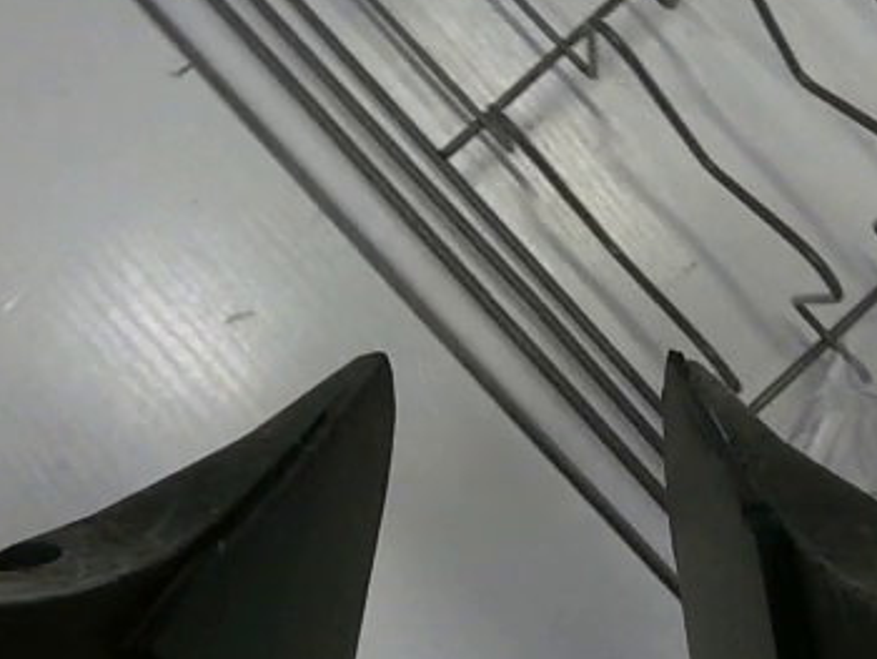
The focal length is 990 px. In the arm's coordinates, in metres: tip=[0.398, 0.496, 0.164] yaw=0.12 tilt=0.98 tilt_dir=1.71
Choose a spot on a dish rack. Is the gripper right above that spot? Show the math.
Dish rack: at (742, 11)
Spot straight below the gripper: (562, 373)
Offset right in the picture ~ 0.055 m
Offset up in the picture ~ 0.109 m
Picture right, in the arm's axes = (cos(yaw), sin(yaw)) = (cos(0.12), sin(0.12)) = (0.993, 0.120)
Picture up, in the arm's axes = (-sin(yaw), cos(yaw)) = (-0.120, 0.993)
Move = offset right * picture right + offset up * picture up = 0.055 * (0.993, 0.120) + 0.109 * (-0.120, 0.993) = (0.042, 0.115) m
New position = tip + move = (0.398, 0.496) + (0.042, 0.115) = (0.440, 0.611) m
Length of the move = sqrt(0.042**2 + 0.115**2) = 0.122 m
Lined up (within 0.02 m)? 0.122 >= 0.02, so no
